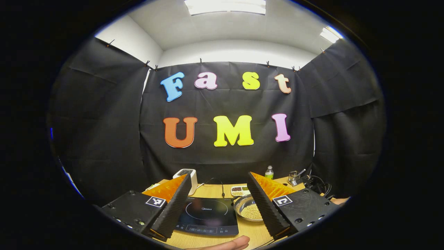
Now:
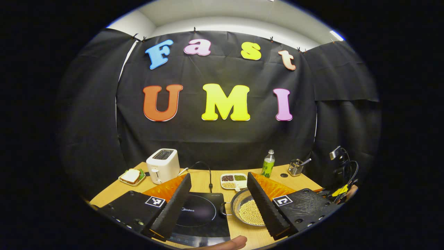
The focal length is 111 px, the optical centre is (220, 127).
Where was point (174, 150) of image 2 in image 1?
[194, 170]
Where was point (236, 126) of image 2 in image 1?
[242, 149]
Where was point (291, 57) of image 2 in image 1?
[286, 80]
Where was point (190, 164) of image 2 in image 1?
[206, 180]
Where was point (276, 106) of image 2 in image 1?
[275, 129]
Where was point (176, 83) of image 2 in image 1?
[191, 116]
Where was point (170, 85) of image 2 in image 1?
[186, 118]
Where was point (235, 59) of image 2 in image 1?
[238, 91]
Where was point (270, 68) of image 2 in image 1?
[268, 95]
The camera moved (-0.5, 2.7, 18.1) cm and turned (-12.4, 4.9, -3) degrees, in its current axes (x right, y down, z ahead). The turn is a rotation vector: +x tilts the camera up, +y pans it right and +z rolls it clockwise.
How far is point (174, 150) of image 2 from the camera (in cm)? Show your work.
Match in image 1: (194, 170)
Lens distortion: too large to triangulate
Depth ≈ 57.6 cm
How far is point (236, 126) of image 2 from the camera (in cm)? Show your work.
Match in image 1: (242, 149)
Lens distortion: small
Corrected for the turn = (242, 149) rotated by (12.4, -4.9, 3) degrees = (231, 125)
Disparity in x = 231 − 236 = -5 px, too small to triangulate
Depth ≈ 73.4 cm
